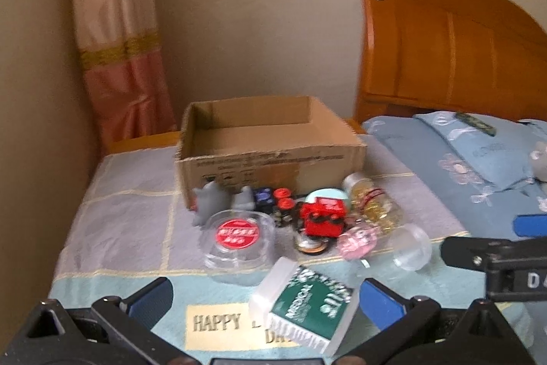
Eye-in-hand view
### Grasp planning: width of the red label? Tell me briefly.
Roughly 1.8 inches.

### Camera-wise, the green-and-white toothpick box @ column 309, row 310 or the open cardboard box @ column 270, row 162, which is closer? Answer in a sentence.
It looks like the green-and-white toothpick box is nearer.

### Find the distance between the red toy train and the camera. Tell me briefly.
Approximately 12.3 inches.

